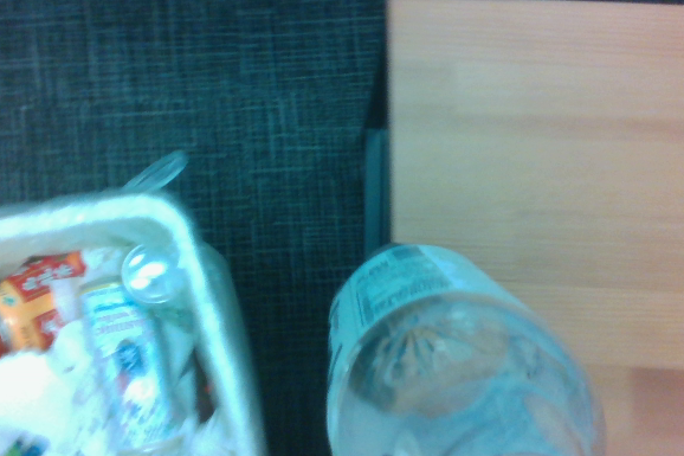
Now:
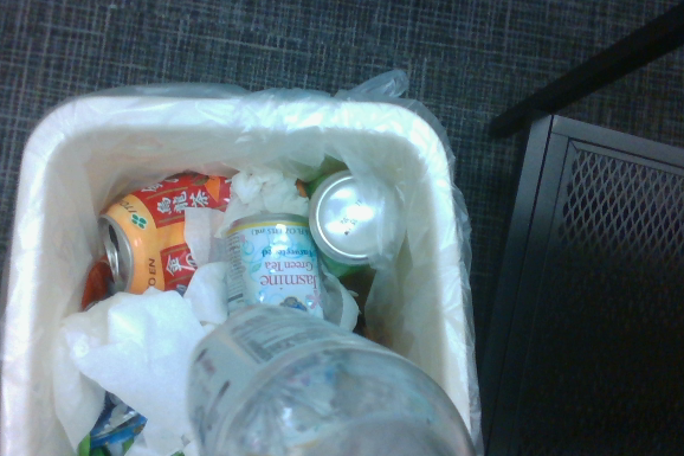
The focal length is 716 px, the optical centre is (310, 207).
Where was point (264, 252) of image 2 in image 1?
[95, 310]
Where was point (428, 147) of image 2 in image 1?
[170, 219]
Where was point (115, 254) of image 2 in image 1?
[0, 330]
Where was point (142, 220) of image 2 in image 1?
[10, 300]
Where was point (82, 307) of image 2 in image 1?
out of view
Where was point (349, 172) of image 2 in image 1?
[145, 239]
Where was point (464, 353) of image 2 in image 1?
[225, 366]
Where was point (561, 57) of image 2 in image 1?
hidden
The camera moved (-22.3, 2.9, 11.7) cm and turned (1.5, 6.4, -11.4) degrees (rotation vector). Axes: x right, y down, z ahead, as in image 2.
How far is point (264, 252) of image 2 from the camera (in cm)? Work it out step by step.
Same point in image 1: (95, 310)
Lens distortion: small
Corrected for the turn = (95, 310) rotated by (-1.5, -6.4, 11.4) degrees = (-15, 279)
Disparity in x = -15 - 264 = -279 px
Pixels from centre = -15 - 310 = -325 px
Depth = (focal length · move right - pixels from centre · move ahead) / disparity = (716 · (-22.3) - (-325) · 11.7) / (-279) = (-15966.8 - (-3802.5)) / (-279) = -12164.3 / (-279) = 43.6 cm
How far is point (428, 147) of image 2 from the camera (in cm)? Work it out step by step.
Same point in image 1: (170, 219)
Lens distortion: small
Corrected for the turn = (170, 219) rotated by (-1.5, -6.4, 11.4) degrees = (84, 201)
Disparity in x = 84 - 428 = -344 px
Pixels from centre = 84 - 310 = -226 px
Depth = (focal length · move right - pixels from centre · move ahead) / disparity = (716 · (-22.3) - (-226) · 11.7) / (-344) = (-15966.8 - (-2644.2)) / (-344) = -13322.6 / (-344) = 38.7 cm
